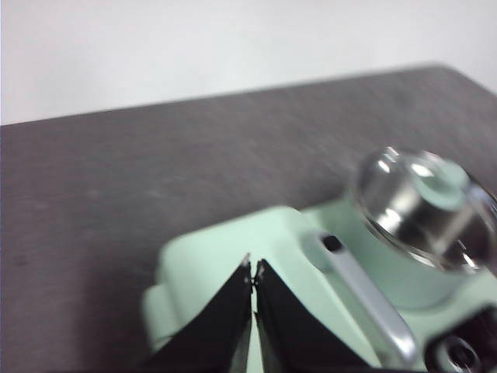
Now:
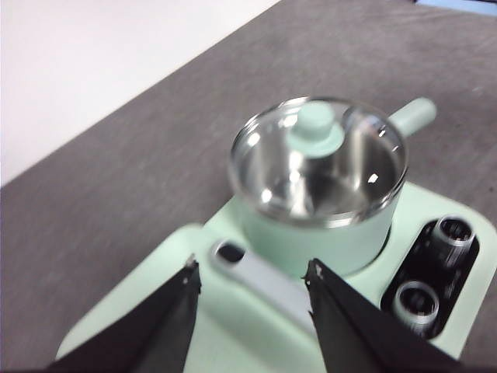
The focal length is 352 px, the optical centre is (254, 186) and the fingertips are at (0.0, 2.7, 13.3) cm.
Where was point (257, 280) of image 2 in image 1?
[347, 273]
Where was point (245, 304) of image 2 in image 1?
[322, 287]
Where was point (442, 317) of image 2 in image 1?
out of view
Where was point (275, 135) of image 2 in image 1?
[396, 174]
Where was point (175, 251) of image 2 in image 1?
[274, 221]
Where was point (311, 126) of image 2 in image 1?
[444, 179]
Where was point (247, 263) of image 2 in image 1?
[342, 256]
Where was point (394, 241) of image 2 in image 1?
[459, 305]
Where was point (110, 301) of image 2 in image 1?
[210, 235]
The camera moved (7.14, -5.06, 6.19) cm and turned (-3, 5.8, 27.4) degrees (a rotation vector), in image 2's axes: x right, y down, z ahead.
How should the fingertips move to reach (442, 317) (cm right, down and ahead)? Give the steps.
Match in image 1: out of view, so can't triangulate
Depth by eye ≈ 29.4 cm
Right of the camera ≈ 15.6 cm
Down from the camera ≈ 10.8 cm
Offset = (right, down, depth) - fingertips = (15.6, 10.8, 29.4) - (0.0, 2.7, 13.3) = (15.6, 8.1, 16.1) cm
Would the fingertips close on that exact spot? no
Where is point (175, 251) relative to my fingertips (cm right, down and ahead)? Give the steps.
Match in image 1: (274, 221)
Lens distortion: small
Corrected for the turn = (274, 221) rotated by (3, -5.8, -27.4) degrees = (249, 198)
Disparity in x = 249 - 175 = 74 px
Pixels from centre = 249 - 254 = -5 px
Depth = (focal length × move right - pixels from centre × move ahead) / disparity = (352 × 7.14 - (-5) × 6.19) / 74 = (2513.28 - (-30.95)) / 74 = 2544.23 / 74 = 34.4 cm
Right of the camera = (x - centre x) × depth / focal length = (175 - 254) × 34.4 / 352 = -7.7 cm
Down from the camera = (y - centre y) × depth / focal length = (251 - 186) × 34.4 / 352 = 6.4 cm
Offset = (right, down, depth) - fingertips = (-7.7, 6.4, 34.4) - (0.0, 2.7, 13.3) = (-7.7, 3.7, 21.1) cm
Would the fingertips close on that exact spot? no
